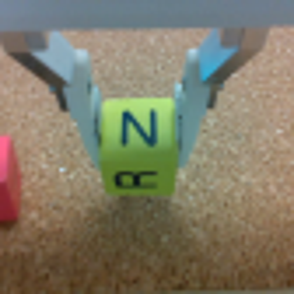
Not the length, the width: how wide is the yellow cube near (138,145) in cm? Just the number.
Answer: 3.8
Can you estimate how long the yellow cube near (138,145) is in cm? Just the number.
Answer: 5.7
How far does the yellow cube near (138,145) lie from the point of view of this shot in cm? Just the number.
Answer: 19.0
